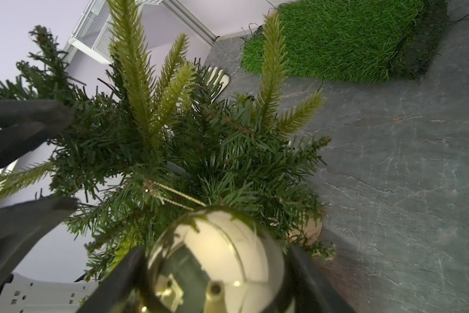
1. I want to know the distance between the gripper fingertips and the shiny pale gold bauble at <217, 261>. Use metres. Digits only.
0.025
